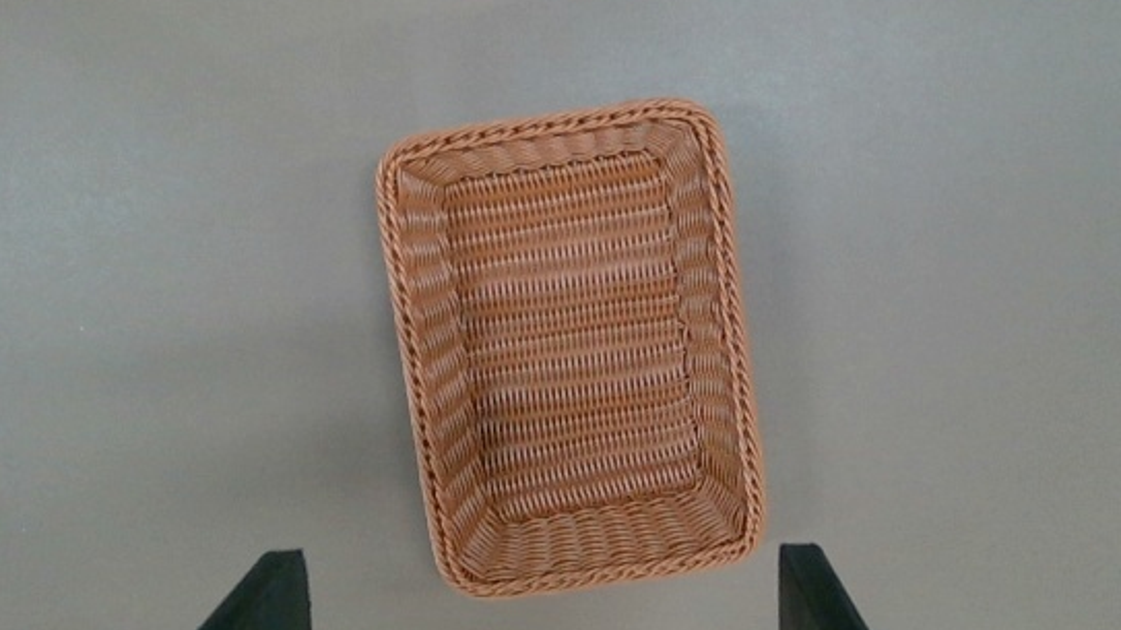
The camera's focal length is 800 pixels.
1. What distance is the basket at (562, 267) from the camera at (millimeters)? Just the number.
615
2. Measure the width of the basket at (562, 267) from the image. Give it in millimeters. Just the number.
245
